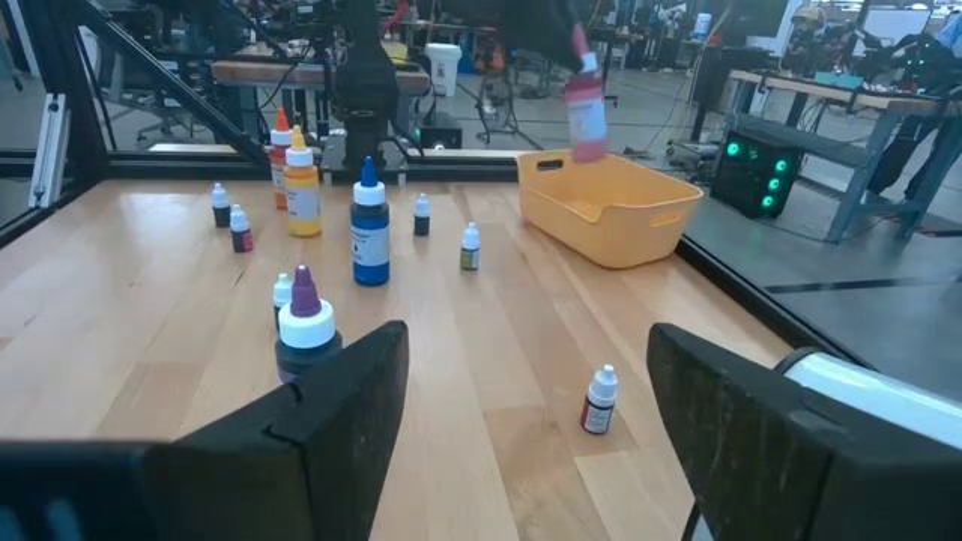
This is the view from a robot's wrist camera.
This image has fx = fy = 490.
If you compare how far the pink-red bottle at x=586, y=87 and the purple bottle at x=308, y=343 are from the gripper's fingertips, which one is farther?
pink-red bottle
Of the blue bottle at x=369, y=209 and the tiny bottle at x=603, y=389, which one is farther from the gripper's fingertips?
blue bottle
